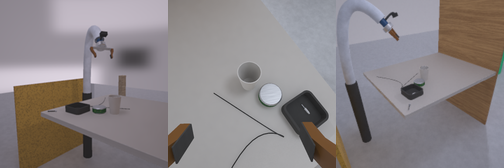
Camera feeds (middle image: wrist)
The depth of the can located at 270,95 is 45.9 centimeters.
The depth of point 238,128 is 44.9 centimeters.
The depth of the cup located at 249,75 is 49.4 centimeters.
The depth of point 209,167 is 40.5 centimeters.
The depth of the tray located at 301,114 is 47.0 centimeters.
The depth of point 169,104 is 46.8 centimeters.
